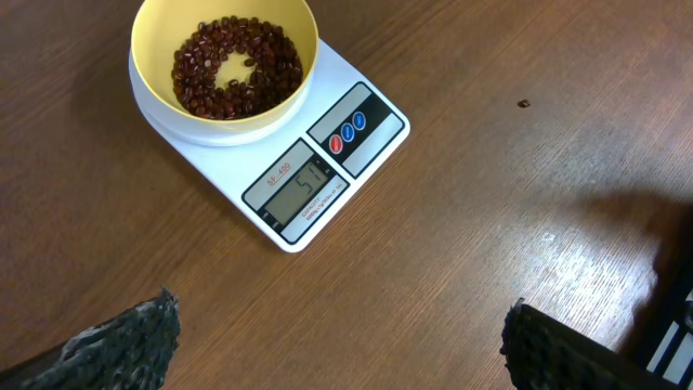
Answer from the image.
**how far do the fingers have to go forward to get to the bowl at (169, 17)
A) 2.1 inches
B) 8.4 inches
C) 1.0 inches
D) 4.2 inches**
B)

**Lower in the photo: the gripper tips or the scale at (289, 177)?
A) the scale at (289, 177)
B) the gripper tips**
B)

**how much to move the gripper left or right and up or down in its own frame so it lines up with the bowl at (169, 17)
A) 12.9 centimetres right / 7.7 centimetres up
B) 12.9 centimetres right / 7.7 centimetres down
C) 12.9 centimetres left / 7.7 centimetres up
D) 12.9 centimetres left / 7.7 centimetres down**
C)

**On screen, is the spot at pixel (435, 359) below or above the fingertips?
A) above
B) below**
B)

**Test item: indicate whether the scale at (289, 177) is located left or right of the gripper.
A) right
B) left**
B)

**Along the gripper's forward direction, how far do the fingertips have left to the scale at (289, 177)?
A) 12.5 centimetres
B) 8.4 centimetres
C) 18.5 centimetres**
C)

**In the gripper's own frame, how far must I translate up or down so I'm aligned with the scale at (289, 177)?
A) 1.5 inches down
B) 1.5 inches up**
A)

